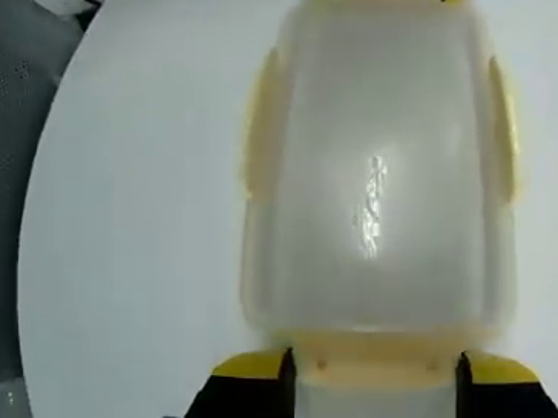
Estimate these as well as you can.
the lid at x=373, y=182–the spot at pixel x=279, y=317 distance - 7 centimeters
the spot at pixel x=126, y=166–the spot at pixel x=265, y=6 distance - 12 centimeters
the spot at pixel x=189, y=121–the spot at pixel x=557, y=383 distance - 22 centimeters
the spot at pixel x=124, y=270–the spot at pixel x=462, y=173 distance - 17 centimeters
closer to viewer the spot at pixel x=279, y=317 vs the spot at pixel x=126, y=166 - the spot at pixel x=279, y=317
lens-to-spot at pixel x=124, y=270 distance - 16 centimeters
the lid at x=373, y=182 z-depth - 13 centimeters
